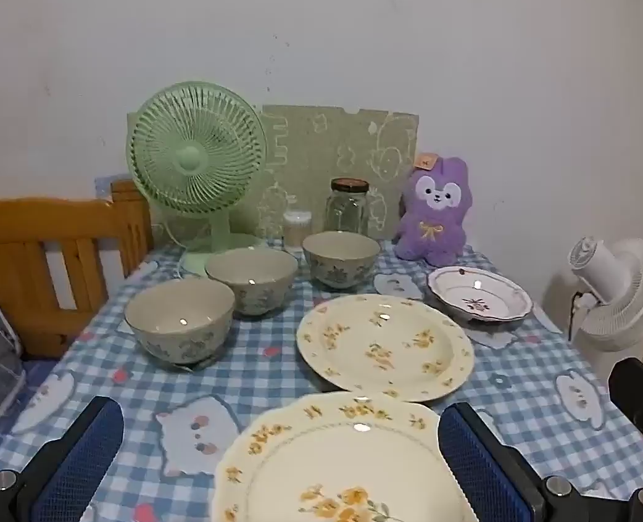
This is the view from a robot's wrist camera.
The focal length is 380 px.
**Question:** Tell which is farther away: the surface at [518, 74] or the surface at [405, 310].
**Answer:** The surface at [518, 74]

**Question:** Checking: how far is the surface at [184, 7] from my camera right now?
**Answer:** Approximately 59.1 cm

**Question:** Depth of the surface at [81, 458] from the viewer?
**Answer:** Approximately 6.9 cm

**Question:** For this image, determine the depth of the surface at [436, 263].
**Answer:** Approximately 70.3 cm

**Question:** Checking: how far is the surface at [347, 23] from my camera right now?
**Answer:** Approximately 63.7 cm

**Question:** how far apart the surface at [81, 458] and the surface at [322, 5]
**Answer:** Approximately 77.8 cm

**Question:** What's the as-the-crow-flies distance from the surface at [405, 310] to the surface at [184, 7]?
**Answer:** Approximately 68.5 cm

